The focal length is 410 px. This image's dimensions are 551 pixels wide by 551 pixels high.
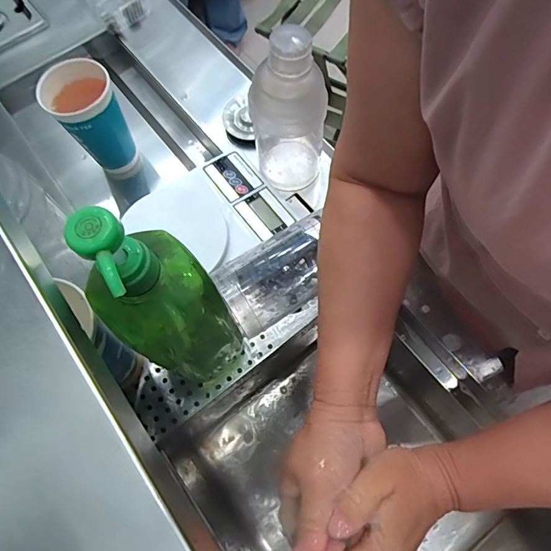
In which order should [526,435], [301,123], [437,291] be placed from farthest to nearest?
1. [437,291]
2. [301,123]
3. [526,435]

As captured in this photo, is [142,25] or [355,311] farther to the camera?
[142,25]

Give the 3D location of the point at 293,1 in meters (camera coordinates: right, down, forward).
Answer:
(0.058, -0.864, 1.283)

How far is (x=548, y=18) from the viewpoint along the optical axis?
0.541ft

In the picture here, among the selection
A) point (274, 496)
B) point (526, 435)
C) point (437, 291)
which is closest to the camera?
point (526, 435)

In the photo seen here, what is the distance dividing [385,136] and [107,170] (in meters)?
0.453

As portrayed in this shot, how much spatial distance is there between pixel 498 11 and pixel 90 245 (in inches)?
8.74

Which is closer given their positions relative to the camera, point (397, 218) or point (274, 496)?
point (397, 218)

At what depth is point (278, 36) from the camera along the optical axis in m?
0.393

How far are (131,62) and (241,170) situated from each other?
37.9cm

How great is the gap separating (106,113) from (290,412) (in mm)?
492

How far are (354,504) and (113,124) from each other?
19.92 inches

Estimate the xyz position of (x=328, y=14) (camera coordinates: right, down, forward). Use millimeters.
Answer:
(161, -792, 1236)

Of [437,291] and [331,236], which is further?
[437,291]

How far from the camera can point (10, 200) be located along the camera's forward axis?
11.08 inches

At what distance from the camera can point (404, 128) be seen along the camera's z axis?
27.0cm

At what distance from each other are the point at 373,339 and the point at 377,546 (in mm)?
143

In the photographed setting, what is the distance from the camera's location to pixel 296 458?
304mm

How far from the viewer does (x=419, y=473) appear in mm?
297

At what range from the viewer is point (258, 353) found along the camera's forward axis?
0.477 meters

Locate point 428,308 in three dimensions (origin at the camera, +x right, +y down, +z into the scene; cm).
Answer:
(18.3, 4.0, 48.6)

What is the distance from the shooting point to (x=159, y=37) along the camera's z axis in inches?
30.31

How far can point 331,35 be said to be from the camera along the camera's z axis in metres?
1.182
